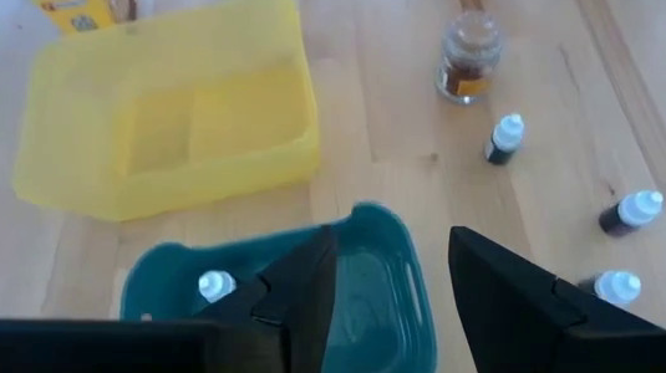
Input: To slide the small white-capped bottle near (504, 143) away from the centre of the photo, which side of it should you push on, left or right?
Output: left
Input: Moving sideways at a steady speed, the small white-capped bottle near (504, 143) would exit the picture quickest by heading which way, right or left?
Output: right
